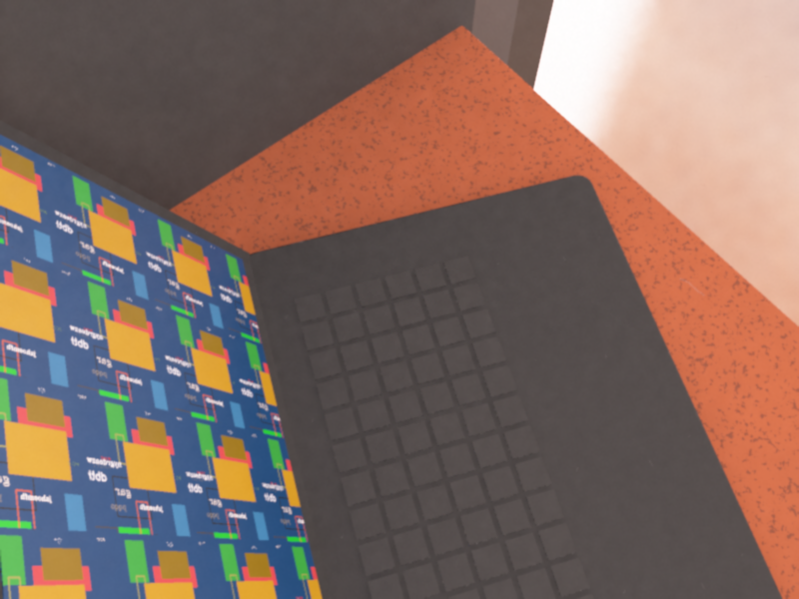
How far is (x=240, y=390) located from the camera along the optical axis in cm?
45.1

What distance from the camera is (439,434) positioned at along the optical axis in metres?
0.48

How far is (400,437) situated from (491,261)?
128 mm

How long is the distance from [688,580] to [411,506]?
0.494 ft

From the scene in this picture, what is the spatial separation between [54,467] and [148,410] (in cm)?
6.6

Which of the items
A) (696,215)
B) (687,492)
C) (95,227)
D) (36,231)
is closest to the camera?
(36,231)

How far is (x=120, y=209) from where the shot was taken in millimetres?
426

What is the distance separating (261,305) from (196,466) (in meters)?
0.15

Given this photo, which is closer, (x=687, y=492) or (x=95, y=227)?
(x=95, y=227)

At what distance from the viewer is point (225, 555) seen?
38.0 centimetres

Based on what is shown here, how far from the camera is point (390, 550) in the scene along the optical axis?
0.45 metres

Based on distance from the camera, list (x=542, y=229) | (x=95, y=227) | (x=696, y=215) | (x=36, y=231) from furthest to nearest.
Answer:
(x=696, y=215) > (x=542, y=229) > (x=95, y=227) > (x=36, y=231)

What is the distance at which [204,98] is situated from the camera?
19.73 inches

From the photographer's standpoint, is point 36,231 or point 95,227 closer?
point 36,231

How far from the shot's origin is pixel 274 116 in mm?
559

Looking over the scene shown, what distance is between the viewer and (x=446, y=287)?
1.712 ft

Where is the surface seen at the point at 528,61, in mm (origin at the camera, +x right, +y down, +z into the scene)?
(204, -375, 1336)

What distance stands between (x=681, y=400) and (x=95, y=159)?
36.2 centimetres

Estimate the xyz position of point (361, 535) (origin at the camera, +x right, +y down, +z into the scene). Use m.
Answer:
(-0.021, 0.127, 0.455)

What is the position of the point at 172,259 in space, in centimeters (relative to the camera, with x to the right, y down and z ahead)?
(-12.0, -2.1, 44.9)

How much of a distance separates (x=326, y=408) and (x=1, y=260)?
0.670ft

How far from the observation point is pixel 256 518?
1.356 feet

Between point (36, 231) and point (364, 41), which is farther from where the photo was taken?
point (364, 41)
